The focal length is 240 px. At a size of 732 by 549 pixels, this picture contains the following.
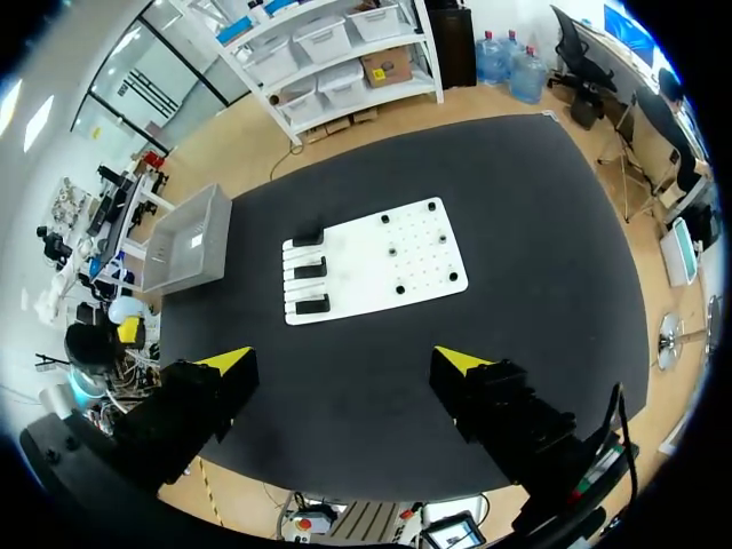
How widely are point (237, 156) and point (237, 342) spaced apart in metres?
2.201

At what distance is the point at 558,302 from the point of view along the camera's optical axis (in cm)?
26.1

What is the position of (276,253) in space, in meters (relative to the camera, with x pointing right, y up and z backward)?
(-0.148, 0.026, -0.459)

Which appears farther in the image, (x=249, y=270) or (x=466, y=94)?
(x=466, y=94)

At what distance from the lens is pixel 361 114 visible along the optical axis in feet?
4.984

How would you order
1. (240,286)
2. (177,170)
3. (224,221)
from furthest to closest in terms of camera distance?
(177,170), (224,221), (240,286)

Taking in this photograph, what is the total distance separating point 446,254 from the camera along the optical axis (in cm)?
34.0

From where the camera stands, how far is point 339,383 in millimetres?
342

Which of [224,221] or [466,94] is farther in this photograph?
[466,94]

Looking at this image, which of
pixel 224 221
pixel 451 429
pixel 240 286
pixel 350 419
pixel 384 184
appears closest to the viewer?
pixel 451 429

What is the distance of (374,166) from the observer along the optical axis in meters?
0.442

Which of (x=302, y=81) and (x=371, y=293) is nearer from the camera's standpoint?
(x=371, y=293)

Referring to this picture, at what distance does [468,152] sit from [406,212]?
18.1cm

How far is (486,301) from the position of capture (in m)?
0.306

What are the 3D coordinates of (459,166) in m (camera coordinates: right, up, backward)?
(0.194, 0.182, -0.381)

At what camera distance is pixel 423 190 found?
0.391 meters

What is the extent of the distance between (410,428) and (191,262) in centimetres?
65.2

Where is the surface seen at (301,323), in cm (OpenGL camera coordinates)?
(-8.3, -9.3, -38.8)

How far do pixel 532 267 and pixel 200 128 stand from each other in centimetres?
424.7

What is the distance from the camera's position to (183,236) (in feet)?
2.027

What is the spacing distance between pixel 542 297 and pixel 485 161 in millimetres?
259

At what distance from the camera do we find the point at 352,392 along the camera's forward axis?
33.0 centimetres

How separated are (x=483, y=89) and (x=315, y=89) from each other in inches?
51.14
